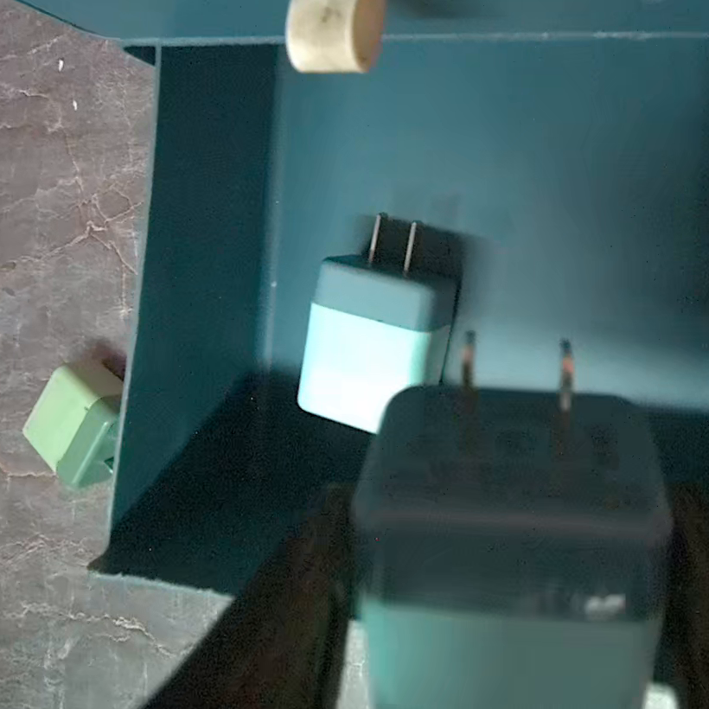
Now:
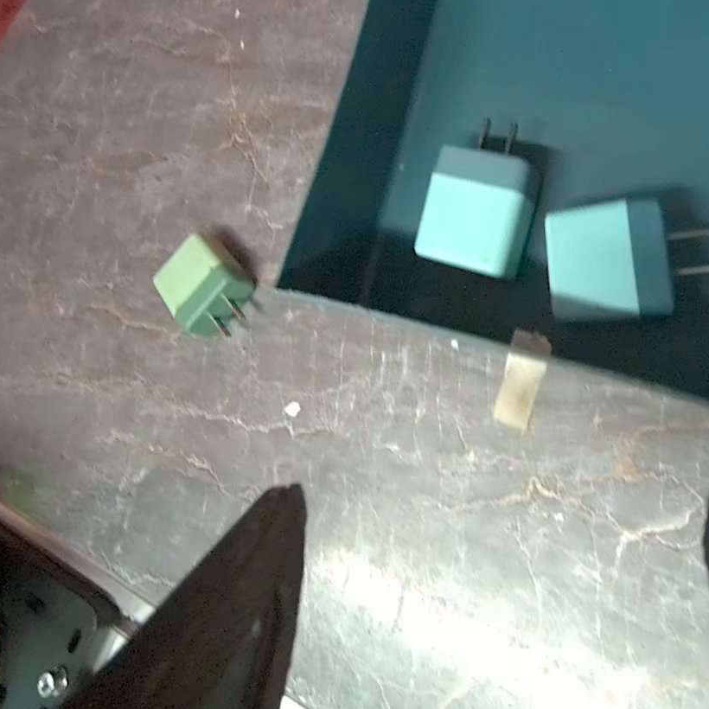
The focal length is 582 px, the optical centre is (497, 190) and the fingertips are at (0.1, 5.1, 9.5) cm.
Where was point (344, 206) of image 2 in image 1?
[201, 364]
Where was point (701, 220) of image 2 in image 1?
[654, 316]
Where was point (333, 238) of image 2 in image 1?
[193, 418]
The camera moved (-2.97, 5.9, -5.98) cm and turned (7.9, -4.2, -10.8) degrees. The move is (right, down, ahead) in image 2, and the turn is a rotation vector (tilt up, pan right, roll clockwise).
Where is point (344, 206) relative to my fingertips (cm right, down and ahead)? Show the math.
In image 1: (201, 364)
Lens distortion: small
Without the rotation = (201, 364) rotated by (-7.9, 4.2, 10.8) degrees = (206, 390)
Shift in y = 390 - 206 = 184 px
Pixels from centre = 390 - 190 = 200 px
Depth = (focal length × move down - pixels from centre × move ahead) / shift = (582 × 5.9 - 200 × (-5.98)) / 184 = (3433.8 - (-1196)) / 184 = 4629.8 / 184 = 25.2 cm
Right of the camera = (x - centre x) × depth / focal length = (344 - 497) × 25.2 / 582 = -6.6 cm
Down from the camera = (y - centre y) × depth / focal length = (206 - 190) × 25.2 / 582 = 0.7 cm
Offset = (right, down, depth) - fingertips = (-6.6, 0.7, 25.2) - (0.1, 5.1, 9.5) = (-6.7, -4.4, 15.7) cm
Between the fingers? no
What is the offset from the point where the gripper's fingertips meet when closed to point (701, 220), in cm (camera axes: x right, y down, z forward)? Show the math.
In image 1: (654, 316)
Lens distortion: small
Without the rotation = (654, 316) rotated by (-7.9, 4.2, 10.8) degrees = (672, 440)
Shift in y = 440 - 220 = 220 px
Pixels from centre = 440 - 190 = 250 px
Depth = (focal length × move down - pixels from centre × move ahead) / shift = (582 × 5.9 - 250 × (-5.98)) / 220 = (3433.8 - (-1495)) / 220 = 4928.8 / 220 = 22.4 cm
Right of the camera = (x - centre x) × depth / focal length = (701 - 497) × 22.4 / 582 = 7.9 cm
Down from the camera = (y - centre y) × depth / focal length = (220 - 190) × 22.4 / 582 = 1.2 cm
Offset = (right, down, depth) - fingertips = (7.9, 1.2, 22.4) - (0.1, 5.1, 9.5) = (7.8, -3.9, 12.9) cm
Between the fingers? no
